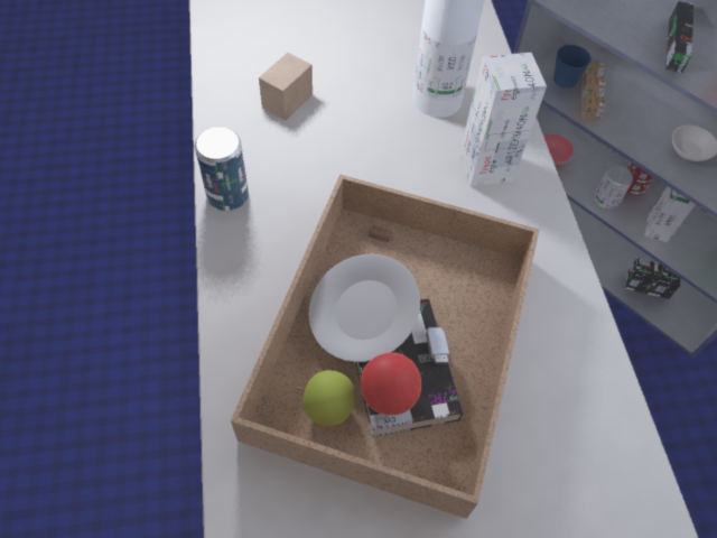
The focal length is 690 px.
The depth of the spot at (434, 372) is 90.3 centimeters.
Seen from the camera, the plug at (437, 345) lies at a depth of 90.9 centimeters.
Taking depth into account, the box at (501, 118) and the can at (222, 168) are 40.5 centimeters apart.
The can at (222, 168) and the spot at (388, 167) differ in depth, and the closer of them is the can at (222, 168).
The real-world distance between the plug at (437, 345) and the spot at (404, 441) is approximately 13.0 centimeters.
